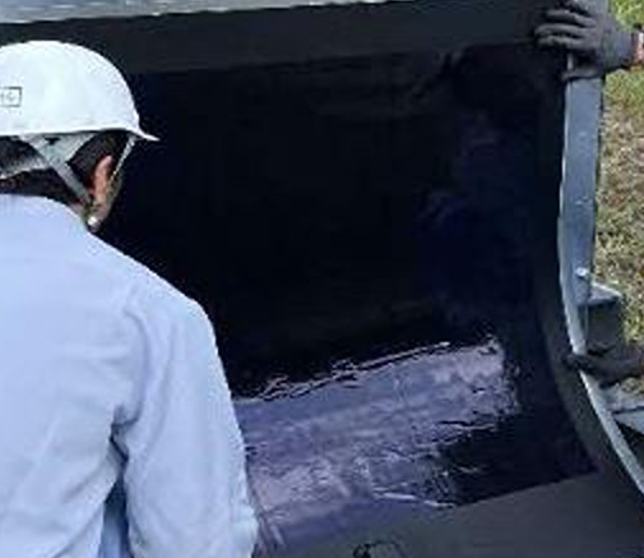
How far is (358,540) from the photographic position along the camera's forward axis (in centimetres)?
331

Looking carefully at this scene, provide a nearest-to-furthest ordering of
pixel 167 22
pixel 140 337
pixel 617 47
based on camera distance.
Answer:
pixel 140 337, pixel 167 22, pixel 617 47

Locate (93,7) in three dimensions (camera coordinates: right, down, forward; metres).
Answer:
(-0.45, -0.53, 2.95)

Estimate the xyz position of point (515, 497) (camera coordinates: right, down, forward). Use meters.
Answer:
(0.45, 0.51, 3.51)

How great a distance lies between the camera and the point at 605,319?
396cm

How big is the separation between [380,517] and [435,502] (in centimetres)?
15

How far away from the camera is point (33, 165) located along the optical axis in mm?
2152

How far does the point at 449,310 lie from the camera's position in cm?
374

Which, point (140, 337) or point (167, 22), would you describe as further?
point (167, 22)

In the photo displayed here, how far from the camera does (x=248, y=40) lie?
10.5 feet

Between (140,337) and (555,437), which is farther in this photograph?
(555,437)

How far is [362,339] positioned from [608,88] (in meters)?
4.09

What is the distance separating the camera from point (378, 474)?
137 inches

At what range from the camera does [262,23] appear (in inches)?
126

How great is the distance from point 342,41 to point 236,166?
1.19 feet

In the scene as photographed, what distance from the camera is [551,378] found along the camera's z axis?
375 centimetres

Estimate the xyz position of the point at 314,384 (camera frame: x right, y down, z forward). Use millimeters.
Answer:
(-18, 250, 3550)

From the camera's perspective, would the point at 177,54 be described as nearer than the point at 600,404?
Yes

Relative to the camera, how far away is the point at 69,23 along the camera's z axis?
294 cm

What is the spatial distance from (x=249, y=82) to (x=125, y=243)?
444mm

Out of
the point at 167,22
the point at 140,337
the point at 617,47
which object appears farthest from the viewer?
the point at 617,47

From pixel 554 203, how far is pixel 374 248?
498mm

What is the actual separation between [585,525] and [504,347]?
510 mm
